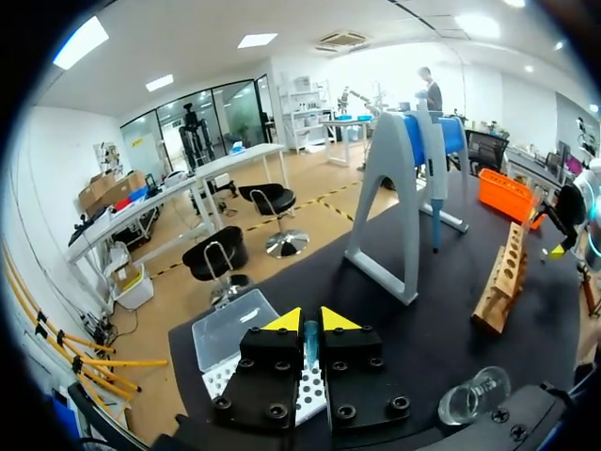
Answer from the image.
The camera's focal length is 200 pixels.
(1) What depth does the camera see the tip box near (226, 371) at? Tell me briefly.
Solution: The tip box near (226, 371) appears at a camera distance of 0.171 meters.
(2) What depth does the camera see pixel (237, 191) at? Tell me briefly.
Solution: Pixel (237, 191) appears at a camera distance of 3.064 meters.
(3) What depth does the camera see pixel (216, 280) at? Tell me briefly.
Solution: Pixel (216, 280) appears at a camera distance of 1.456 meters.
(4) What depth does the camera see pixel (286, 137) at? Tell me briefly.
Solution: Pixel (286, 137) appears at a camera distance of 4.584 meters.
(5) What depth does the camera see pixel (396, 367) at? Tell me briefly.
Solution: Pixel (396, 367) appears at a camera distance of 0.194 meters.
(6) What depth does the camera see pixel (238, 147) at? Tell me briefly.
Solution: Pixel (238, 147) appears at a camera distance of 1.736 meters.
